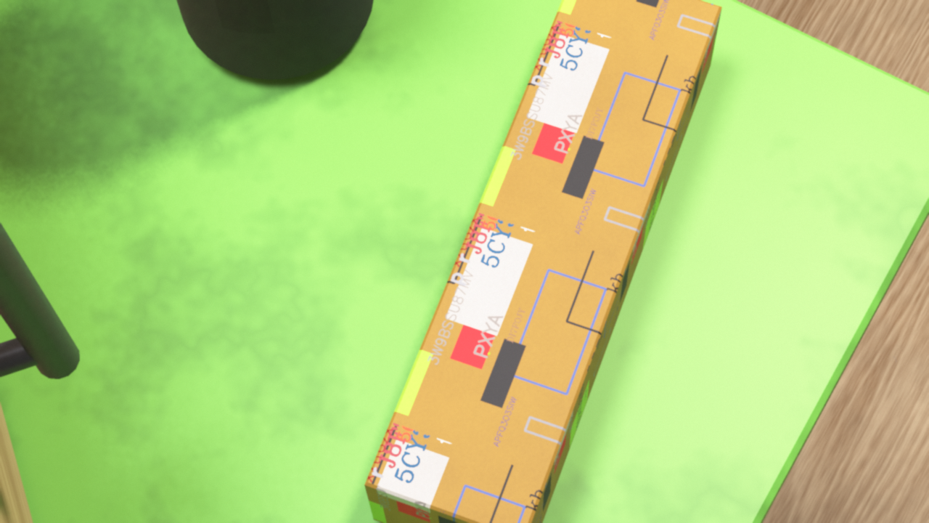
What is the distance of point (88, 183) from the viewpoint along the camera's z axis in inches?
23.01

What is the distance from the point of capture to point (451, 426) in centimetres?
51.2

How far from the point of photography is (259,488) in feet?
1.79

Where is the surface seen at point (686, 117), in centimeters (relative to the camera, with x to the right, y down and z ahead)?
(6.6, -4.3, 56.6)

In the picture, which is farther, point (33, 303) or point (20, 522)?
point (20, 522)

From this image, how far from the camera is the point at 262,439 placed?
551mm

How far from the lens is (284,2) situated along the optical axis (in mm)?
549

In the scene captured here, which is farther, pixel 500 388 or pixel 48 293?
pixel 48 293

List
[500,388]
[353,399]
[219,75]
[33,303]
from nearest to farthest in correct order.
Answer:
1. [33,303]
2. [500,388]
3. [353,399]
4. [219,75]

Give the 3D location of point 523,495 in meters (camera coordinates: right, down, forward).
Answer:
(0.016, 0.062, 0.504)

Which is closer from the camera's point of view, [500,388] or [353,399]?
[500,388]

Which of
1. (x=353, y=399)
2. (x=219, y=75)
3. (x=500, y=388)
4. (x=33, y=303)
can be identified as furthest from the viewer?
(x=219, y=75)

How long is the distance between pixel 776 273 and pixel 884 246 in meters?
0.03

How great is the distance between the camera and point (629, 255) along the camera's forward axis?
1.742 feet

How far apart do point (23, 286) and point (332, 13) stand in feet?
0.60

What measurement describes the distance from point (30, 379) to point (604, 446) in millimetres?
171

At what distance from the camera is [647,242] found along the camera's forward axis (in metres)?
0.57

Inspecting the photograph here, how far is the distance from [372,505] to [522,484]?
1.83 inches

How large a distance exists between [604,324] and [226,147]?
0.14 m

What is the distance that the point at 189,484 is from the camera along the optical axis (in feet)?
1.79

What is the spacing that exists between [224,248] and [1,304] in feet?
0.53

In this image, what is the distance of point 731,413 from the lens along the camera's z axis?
21.67 inches

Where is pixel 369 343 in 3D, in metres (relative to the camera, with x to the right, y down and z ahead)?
(-0.028, 0.024, 0.562)
